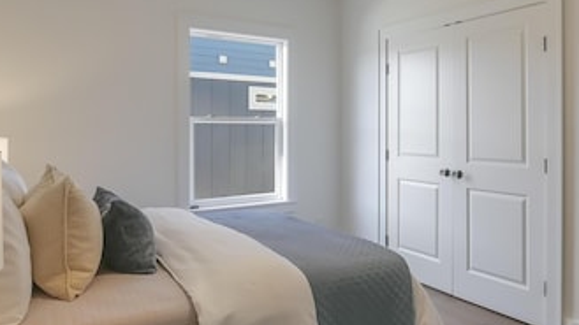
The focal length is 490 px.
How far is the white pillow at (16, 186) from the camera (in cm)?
183.1
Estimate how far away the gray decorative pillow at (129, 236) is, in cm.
180.2
